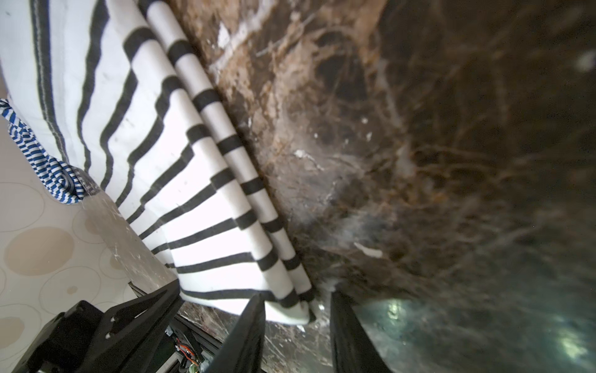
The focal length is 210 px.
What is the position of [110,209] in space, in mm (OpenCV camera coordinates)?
(-276, 33, 309)

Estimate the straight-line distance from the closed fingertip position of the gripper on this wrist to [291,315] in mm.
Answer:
7

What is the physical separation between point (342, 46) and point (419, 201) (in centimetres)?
4.4

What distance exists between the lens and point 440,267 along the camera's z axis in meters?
0.06

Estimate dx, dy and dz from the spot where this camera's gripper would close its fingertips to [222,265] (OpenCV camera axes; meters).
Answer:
(-0.043, -0.008, 0.023)

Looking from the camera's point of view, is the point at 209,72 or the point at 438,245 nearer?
the point at 438,245

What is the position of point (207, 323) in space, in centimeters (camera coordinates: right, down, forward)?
(-11.4, 16.2, 26.4)

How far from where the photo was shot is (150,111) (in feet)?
0.29

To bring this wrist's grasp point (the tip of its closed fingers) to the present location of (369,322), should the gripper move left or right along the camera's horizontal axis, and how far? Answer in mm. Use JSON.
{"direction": "right", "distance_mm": 31}

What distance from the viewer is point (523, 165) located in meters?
0.04

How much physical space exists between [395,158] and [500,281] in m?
0.04

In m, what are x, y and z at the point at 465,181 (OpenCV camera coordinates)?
(0.040, -0.001, 0.050)

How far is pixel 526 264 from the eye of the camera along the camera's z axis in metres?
0.05

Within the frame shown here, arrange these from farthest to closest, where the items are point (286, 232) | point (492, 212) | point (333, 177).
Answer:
1. point (286, 232)
2. point (333, 177)
3. point (492, 212)

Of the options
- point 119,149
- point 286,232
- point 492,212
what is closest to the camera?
point 492,212

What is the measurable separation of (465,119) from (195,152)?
85mm

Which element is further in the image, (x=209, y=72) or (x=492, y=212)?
(x=209, y=72)

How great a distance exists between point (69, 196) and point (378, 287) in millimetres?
508

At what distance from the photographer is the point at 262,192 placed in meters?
0.09

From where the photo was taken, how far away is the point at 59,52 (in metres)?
0.10

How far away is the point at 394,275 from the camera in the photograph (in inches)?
2.87

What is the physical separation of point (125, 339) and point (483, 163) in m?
0.26

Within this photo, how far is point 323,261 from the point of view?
9.1 centimetres

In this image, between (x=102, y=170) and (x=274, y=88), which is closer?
(x=274, y=88)

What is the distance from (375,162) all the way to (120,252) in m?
0.57

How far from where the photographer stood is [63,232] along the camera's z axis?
1.733ft

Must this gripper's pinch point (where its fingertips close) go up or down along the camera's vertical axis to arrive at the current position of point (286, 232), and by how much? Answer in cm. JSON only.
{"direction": "up", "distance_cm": 3.1}
